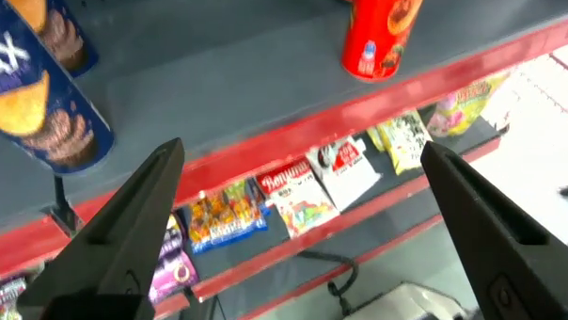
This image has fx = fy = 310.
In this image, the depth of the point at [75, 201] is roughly 0.265 meters.
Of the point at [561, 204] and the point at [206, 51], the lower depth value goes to the point at [206, 51].
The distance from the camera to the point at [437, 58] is 0.360 meters.
